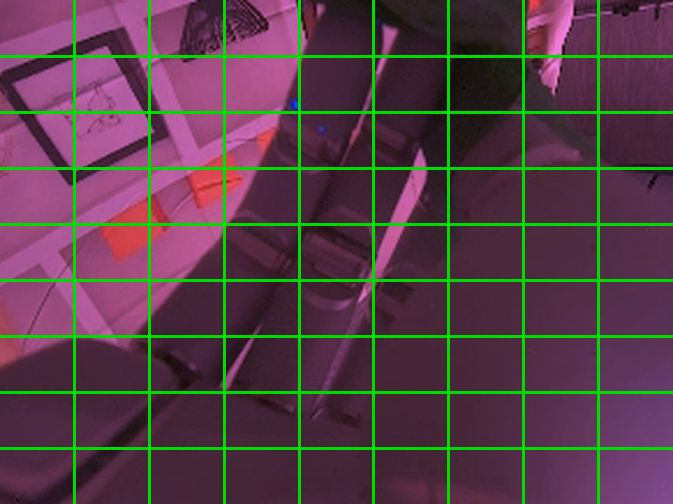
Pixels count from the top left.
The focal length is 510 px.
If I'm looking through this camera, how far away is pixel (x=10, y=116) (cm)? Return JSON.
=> {"value_cm": 47.6}
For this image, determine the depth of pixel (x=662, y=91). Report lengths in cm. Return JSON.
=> {"value_cm": 175.9}
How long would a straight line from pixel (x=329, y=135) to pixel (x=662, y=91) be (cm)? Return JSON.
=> {"value_cm": 209.6}
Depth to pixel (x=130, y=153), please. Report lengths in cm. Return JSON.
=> {"value_cm": 54.6}
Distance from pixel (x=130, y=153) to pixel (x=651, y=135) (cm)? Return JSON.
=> {"value_cm": 196.0}
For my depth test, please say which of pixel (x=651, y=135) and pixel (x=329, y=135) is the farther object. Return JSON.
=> {"value": "pixel (x=651, y=135)"}
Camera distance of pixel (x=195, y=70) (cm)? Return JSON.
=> {"value_cm": 57.4}
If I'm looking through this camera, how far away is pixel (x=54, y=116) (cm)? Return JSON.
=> {"value_cm": 49.8}
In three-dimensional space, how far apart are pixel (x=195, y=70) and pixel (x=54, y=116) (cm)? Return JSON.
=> {"value_cm": 14.1}
